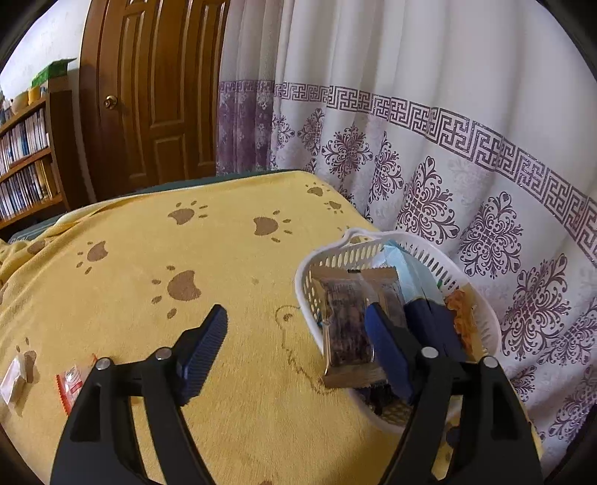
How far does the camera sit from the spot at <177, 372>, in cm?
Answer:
Roughly 6.4cm.
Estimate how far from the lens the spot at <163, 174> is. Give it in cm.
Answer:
Depth: 107.1cm.
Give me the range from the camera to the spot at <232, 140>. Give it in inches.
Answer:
The camera is 33.0in from the spot at <232, 140>.
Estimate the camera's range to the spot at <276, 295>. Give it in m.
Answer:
I'd estimate 0.234m.
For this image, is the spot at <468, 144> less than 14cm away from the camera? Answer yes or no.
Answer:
no
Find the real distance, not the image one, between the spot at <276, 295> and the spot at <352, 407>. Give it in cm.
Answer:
13.4cm
